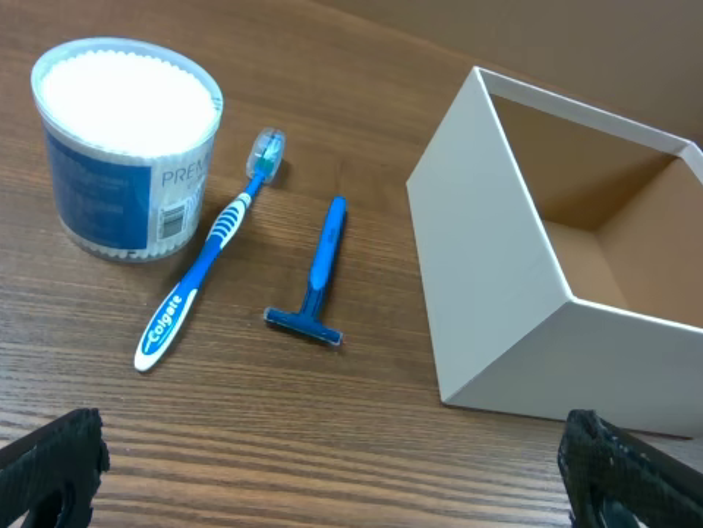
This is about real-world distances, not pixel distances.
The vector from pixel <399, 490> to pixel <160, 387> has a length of 119 millimetres.
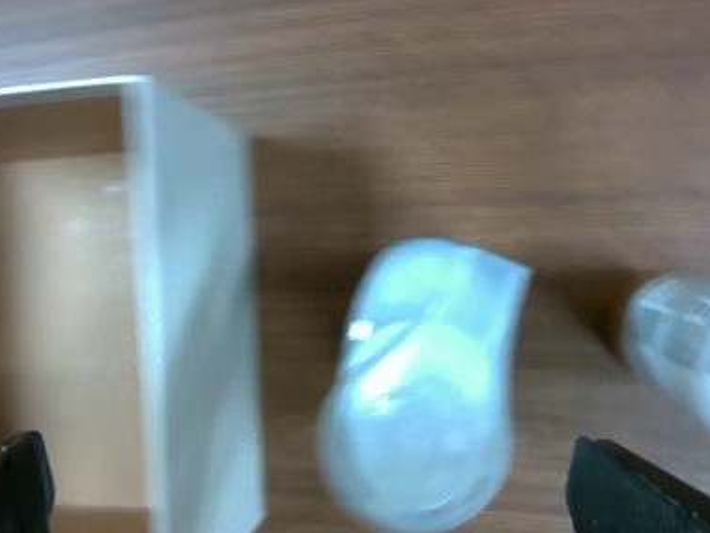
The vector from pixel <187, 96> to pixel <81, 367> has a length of 148 millimetres.
